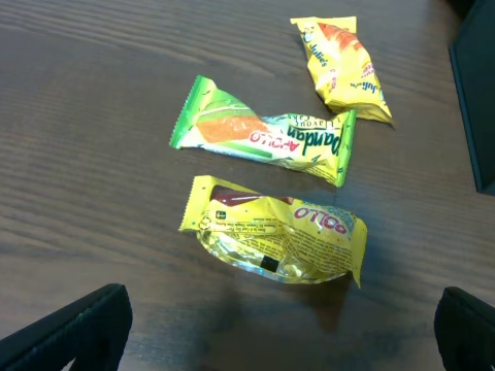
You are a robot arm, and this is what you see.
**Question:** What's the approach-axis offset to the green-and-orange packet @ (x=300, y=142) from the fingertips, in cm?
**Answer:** 14.3 cm.

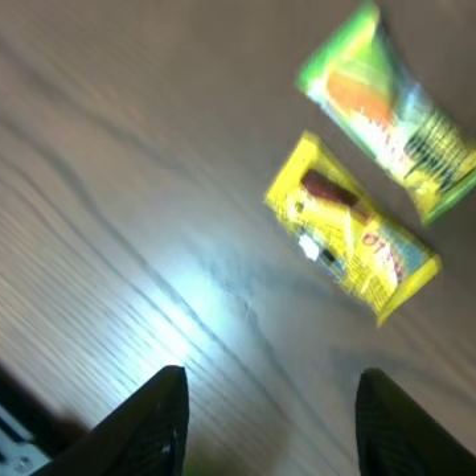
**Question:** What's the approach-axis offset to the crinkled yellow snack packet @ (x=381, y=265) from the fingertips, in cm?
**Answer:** 14.8 cm.

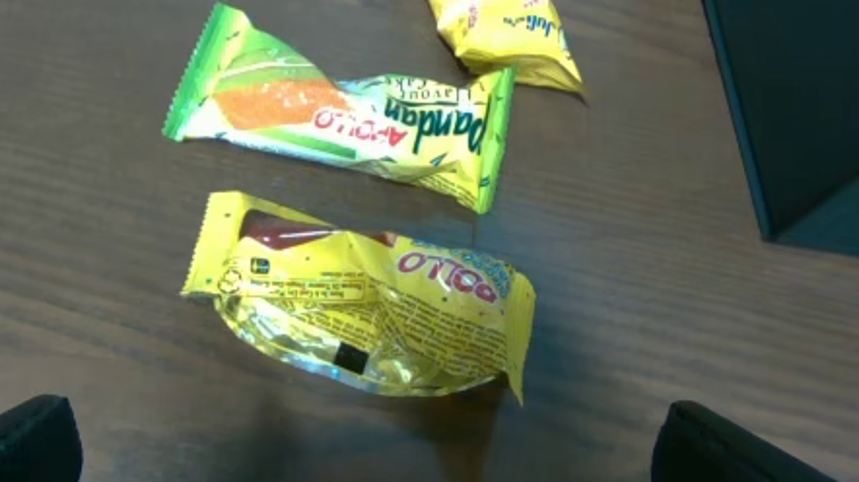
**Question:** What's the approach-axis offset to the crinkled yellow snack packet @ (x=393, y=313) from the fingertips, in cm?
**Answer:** 8.2 cm.

